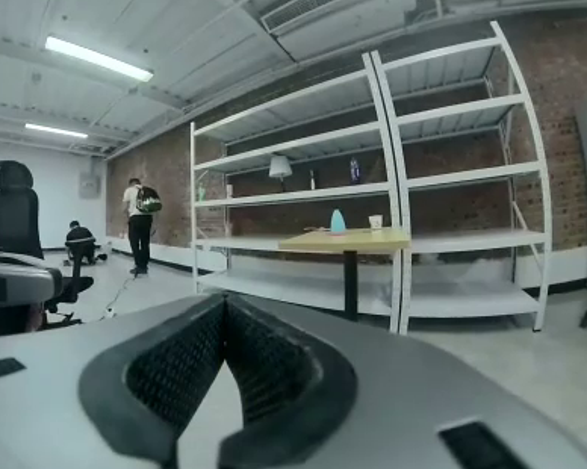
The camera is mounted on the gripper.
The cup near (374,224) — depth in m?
1.28 metres

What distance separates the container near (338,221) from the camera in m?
1.31 metres

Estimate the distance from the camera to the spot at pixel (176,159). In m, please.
3.26 metres

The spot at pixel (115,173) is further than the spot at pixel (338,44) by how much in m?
2.45 metres

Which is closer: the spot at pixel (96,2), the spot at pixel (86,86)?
the spot at pixel (96,2)

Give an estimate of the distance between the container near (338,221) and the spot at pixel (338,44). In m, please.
1.91 metres

